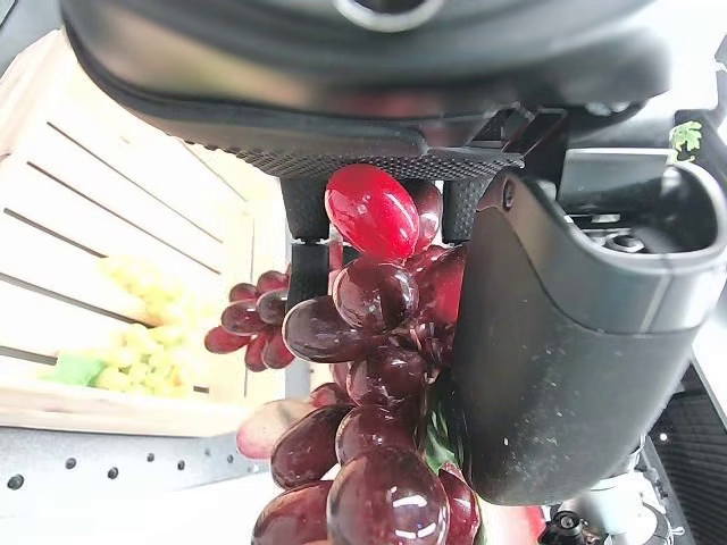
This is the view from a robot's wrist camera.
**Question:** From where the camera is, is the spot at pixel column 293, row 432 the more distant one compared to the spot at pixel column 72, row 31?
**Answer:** Yep.

